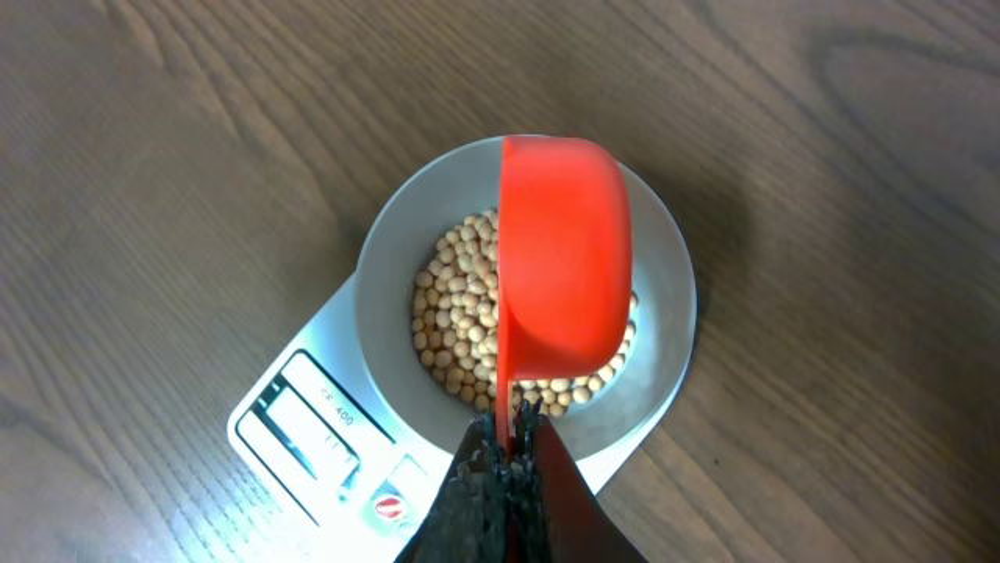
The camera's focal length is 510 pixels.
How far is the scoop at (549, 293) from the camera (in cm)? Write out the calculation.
Real span ≈ 2.5 cm
Edge pixels: (500, 293), (628, 295)
Span in the image = √((628 − 500)² + (295 − 293)²) = 128 px
Depth = focal length × real span ÷ span in the image = 510 × 2.5 ÷ 128 = 10.0 cm
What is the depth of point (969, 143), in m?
0.253
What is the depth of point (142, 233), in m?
0.290
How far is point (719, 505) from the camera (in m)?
0.233
